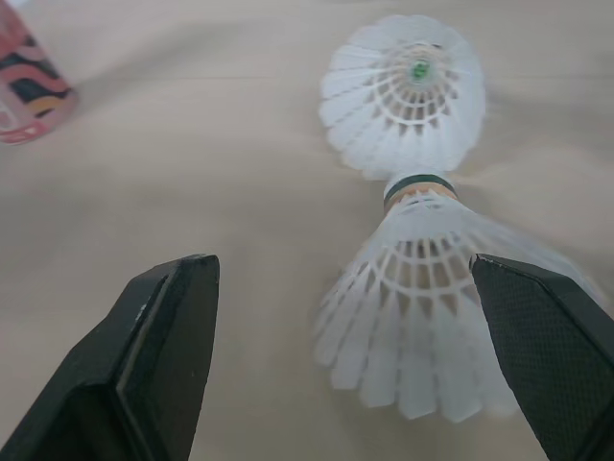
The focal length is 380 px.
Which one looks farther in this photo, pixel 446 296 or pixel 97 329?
pixel 446 296

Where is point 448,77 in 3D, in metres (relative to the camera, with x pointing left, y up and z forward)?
(-0.065, 0.072, 0.172)

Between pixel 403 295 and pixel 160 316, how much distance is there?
8.8 centimetres

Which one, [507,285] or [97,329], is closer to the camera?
[97,329]

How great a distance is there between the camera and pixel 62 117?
25.8 cm

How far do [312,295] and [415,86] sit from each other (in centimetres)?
11.3

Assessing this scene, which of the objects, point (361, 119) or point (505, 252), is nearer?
point (505, 252)

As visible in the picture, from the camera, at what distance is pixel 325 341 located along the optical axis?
12.1cm

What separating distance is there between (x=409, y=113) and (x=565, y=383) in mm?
141

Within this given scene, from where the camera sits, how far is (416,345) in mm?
118

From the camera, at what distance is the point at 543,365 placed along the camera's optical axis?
0.235 ft

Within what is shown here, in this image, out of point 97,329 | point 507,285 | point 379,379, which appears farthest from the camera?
point 379,379

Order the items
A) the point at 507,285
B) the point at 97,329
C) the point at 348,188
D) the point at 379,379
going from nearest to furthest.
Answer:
the point at 97,329 → the point at 507,285 → the point at 379,379 → the point at 348,188

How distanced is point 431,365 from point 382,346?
1.6 centimetres

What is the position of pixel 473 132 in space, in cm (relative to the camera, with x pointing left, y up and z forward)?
(-7.6, 4.6, 17.0)

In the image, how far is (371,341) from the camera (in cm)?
12.2

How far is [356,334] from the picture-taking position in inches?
4.85

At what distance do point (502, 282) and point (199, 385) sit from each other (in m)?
0.071

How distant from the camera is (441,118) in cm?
17.5

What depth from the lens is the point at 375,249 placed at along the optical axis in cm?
14.0

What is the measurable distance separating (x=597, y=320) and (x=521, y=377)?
23 mm

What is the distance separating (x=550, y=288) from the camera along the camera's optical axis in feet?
0.228

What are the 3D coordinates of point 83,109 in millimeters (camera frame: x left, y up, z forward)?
(154, 85, 257)
